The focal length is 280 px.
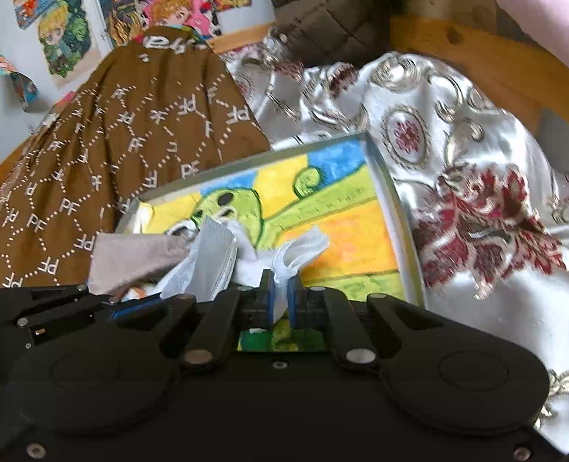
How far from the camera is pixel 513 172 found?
0.13 metres

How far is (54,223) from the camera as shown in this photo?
0.31 m

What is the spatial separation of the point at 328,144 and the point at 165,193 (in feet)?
0.64

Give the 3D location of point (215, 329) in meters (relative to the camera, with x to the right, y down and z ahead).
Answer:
(-0.019, 0.027, 0.070)

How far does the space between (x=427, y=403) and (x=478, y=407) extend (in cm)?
1.2

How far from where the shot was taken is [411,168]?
21.3 cm

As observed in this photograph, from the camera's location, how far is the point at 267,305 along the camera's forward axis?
0.10m

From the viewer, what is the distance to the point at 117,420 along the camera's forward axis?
37 mm

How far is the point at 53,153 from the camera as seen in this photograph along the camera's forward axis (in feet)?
1.17

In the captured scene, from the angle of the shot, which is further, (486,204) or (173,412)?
(486,204)

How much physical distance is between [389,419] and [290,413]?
2.0cm

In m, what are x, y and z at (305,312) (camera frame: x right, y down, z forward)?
(0.007, 0.029, 0.096)

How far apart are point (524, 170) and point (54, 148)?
0.63 metres

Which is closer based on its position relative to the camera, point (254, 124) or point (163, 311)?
point (163, 311)

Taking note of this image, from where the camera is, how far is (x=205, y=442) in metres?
0.04

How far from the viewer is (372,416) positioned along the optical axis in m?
0.04

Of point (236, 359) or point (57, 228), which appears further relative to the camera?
point (57, 228)
